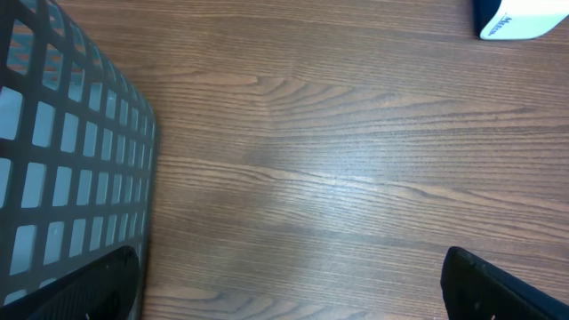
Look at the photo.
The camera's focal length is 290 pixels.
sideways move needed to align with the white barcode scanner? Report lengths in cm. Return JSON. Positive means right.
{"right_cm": 27.8}
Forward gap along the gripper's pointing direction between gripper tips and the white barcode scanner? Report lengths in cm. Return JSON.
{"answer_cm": 32.4}
